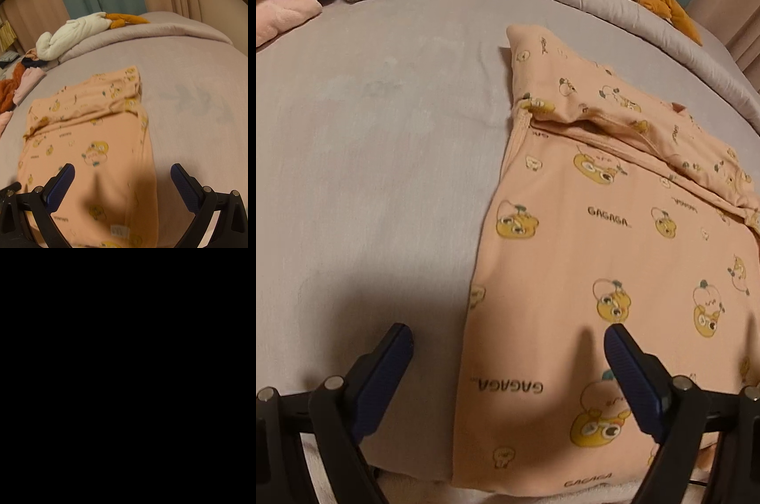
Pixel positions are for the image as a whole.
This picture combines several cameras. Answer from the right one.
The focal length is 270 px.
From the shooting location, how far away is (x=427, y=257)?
0.128 m

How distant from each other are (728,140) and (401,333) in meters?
0.552

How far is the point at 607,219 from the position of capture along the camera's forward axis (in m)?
0.163

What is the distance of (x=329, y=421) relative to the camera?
0.049m

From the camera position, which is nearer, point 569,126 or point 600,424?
point 600,424

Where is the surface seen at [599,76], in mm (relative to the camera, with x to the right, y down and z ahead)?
(96, -187, 234)

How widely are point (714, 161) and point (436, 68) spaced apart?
33.0cm

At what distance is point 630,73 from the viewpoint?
0.301 metres

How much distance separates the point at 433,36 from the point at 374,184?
0.214m

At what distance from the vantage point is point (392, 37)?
205mm

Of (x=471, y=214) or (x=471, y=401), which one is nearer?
(x=471, y=401)

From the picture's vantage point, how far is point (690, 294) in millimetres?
161

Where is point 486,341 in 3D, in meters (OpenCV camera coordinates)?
(-0.010, 0.040, 0.116)

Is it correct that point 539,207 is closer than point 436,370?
No

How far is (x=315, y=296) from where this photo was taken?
0.105m

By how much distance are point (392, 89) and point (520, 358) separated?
0.204 metres

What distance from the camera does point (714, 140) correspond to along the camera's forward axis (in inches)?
10.79
